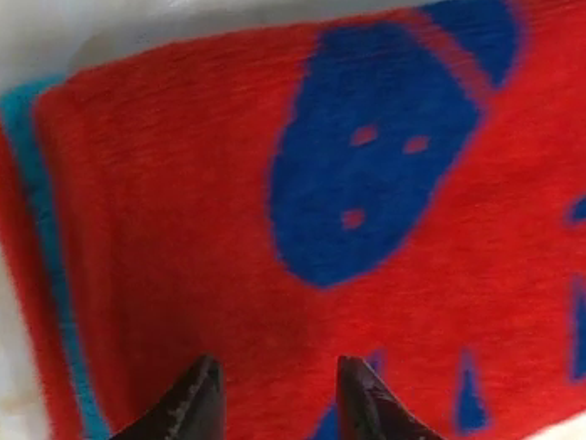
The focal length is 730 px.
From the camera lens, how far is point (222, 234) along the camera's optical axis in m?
0.14

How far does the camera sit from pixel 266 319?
0.15 metres

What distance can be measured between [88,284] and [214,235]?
2.5 cm

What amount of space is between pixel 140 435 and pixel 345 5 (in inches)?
3.90

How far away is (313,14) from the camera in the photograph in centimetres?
15.2

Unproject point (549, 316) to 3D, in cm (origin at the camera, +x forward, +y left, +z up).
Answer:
(19.5, -6.9, -2.6)

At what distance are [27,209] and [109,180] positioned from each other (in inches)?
0.69

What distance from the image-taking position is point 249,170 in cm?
13.7

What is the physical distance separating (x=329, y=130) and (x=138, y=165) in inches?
1.51

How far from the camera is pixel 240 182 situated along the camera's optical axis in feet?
0.45

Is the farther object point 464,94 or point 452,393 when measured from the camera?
point 452,393

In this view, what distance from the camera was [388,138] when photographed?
150mm

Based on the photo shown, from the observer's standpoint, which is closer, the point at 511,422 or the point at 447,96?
the point at 447,96

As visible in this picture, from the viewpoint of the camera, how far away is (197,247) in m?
0.14

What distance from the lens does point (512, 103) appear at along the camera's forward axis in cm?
16.4

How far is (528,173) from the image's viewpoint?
17.6 centimetres

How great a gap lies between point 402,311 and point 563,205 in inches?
2.09

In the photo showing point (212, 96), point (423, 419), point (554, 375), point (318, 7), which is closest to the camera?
point (212, 96)

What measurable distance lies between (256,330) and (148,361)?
0.02 m

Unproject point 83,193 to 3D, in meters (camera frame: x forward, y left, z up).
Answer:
(0.122, 0.035, 0.004)

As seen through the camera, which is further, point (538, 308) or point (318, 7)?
point (538, 308)

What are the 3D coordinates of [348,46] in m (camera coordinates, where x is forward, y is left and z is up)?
(0.138, -0.010, 0.032)

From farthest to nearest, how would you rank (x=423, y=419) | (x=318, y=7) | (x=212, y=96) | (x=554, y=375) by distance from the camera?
(x=554, y=375)
(x=423, y=419)
(x=318, y=7)
(x=212, y=96)
